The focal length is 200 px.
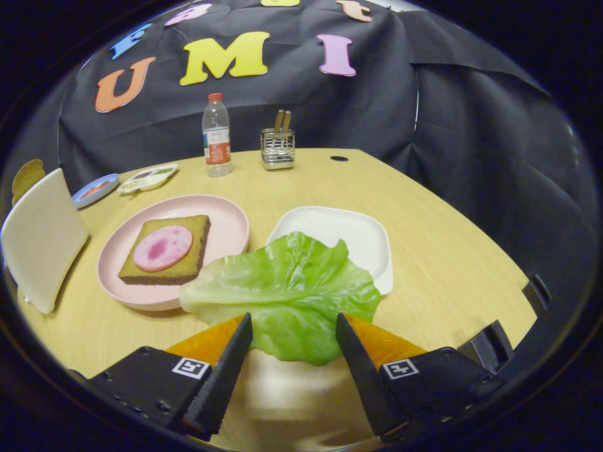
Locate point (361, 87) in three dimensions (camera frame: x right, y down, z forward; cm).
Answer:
(26.7, -71.5, 66.3)

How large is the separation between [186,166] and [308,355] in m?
0.624

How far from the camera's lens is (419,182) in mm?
837

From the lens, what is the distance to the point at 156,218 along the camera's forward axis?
25.9cm

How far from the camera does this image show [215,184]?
40.8cm

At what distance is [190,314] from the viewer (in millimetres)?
154

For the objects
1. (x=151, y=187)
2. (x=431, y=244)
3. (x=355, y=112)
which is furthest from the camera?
(x=355, y=112)

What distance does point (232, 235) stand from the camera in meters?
0.244

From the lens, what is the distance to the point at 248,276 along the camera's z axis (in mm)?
155

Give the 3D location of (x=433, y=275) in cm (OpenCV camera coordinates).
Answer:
(16.3, 6.9, 20.3)

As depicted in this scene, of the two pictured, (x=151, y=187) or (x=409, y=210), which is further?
(x=151, y=187)

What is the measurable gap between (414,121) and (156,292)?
113.8 cm

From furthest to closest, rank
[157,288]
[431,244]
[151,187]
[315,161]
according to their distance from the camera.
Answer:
[315,161], [151,187], [431,244], [157,288]

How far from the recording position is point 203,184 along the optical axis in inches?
16.22

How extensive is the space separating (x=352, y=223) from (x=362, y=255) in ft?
0.232

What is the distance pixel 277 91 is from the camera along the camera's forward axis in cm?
63.5

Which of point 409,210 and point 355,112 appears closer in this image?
point 409,210

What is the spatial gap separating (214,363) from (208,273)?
0.325 feet

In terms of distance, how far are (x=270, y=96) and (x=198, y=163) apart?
0.429 meters

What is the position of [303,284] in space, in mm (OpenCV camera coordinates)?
(2, 54, 155)

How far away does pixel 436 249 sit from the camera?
0.802ft

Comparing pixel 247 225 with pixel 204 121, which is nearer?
pixel 247 225

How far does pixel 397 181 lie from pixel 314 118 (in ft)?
1.705
